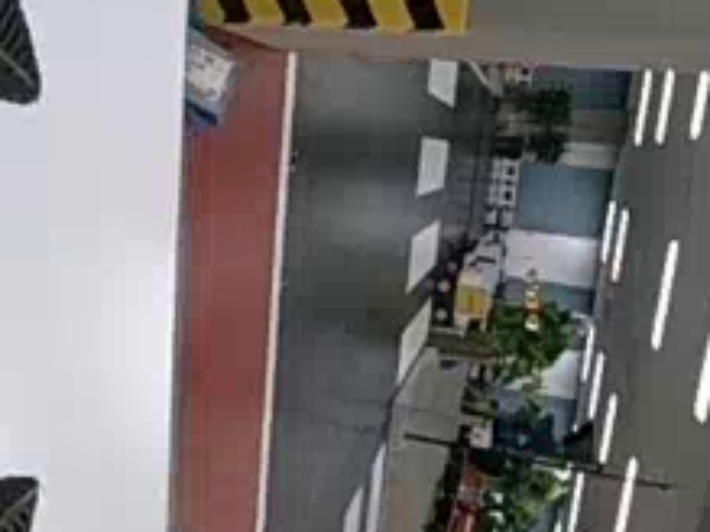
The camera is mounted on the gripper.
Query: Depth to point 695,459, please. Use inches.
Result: 240.9 inches
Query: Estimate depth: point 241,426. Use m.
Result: 2.974 meters
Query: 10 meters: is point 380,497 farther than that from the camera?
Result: Nope
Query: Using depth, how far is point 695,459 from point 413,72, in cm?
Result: 408.8 centimeters
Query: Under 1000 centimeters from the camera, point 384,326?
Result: Yep
